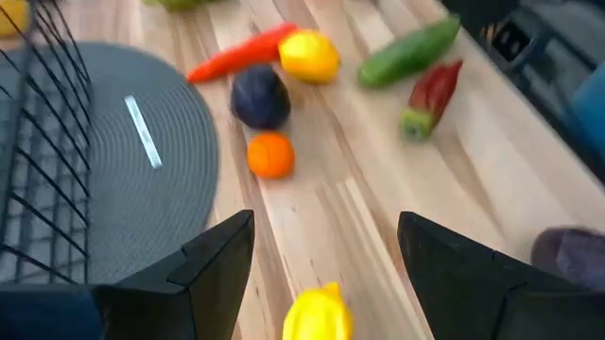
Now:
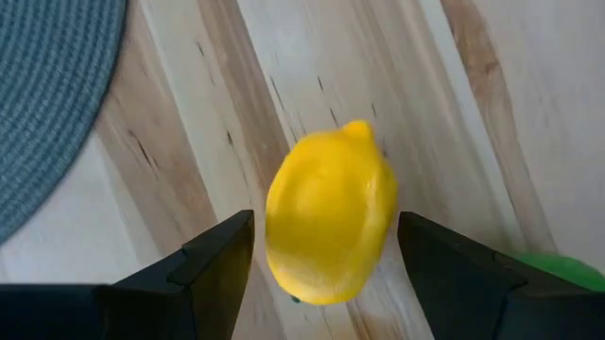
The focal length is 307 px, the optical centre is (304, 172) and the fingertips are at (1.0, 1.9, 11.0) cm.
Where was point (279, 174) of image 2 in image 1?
[287, 316]
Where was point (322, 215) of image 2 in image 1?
[312, 338]
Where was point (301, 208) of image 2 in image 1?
[300, 335]
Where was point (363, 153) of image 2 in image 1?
[335, 299]
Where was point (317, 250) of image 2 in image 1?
out of view
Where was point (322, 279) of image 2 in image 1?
out of view
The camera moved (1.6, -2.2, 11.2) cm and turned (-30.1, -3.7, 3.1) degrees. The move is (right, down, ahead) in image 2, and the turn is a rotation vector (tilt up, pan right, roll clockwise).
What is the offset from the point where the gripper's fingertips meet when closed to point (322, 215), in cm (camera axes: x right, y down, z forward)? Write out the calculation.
In image 1: (312, 338)
Lens distortion: small
With the camera's turn undone = (312, 338) rotated by (30.1, 3.7, -3.1) degrees = (334, 162)
Shift in y = 162 - 215 = -53 px
Pixels from centre = 162 - 172 = -10 px
Depth = (focal length · move down - pixels from centre · move ahead) / shift = (307 · (-2.2) - (-10) · 11.2) / (-53) = (-675.4 - (-112)) / (-53) = -563.4 / (-53) = 10.6 cm
Right of the camera = (x - centre x) · depth / focal length = (322 - 304) · 10.6 / 307 = 0.6 cm
Down from the camera = (y - centre y) · depth / focal length = (215 - 172) · 10.6 / 307 = 1.5 cm
Offset = (right, down, depth) - fingertips = (0.6, 1.5, 10.6) - (1.0, 1.9, 11.0) = (-0.4, -0.4, -0.4) cm
Between the fingers? yes
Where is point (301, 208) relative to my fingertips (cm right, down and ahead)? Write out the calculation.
In image 1: (300, 335)
Lens distortion: small
With the camera's turn undone = (300, 335) rotated by (30.1, 3.7, -3.1) degrees = (323, 160)
Shift in y = 160 - 208 = -48 px
Pixels from centre = 160 - 172 = -12 px
Depth = (focal length · move down - pixels from centre · move ahead) / shift = (307 · (-2.2) - (-12) · 11.2) / (-48) = (-675.4 - (-134.4)) / (-48) = -541 / (-48) = 11.3 cm
Right of the camera = (x - centre x) · depth / focal length = (301 - 304) · 11.3 / 307 = -0.1 cm
Down from the camera = (y - centre y) · depth / focal length = (208 - 172) · 11.3 / 307 = 1.3 cm
Offset = (right, down, depth) - fingertips = (-0.1, 1.3, 11.3) - (1.0, 1.9, 11.0) = (-1.1, -0.6, 0.3) cm
Between the fingers? maybe
